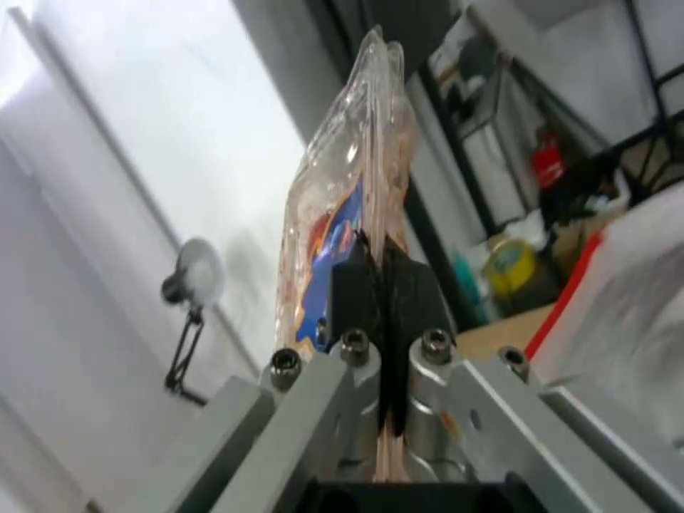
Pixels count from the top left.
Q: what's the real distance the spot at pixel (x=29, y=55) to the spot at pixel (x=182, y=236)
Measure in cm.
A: Around 52.5 cm.
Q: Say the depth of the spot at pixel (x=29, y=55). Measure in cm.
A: It's about 93.3 cm away.
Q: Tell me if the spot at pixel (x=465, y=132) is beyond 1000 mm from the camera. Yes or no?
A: yes
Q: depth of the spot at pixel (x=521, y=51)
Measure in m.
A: Around 2.447 m.
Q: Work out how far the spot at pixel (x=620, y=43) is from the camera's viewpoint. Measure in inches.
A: Close to 88.1 in.
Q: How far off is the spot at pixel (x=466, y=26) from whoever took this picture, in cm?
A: Roughly 233.8 cm from the viewpoint.
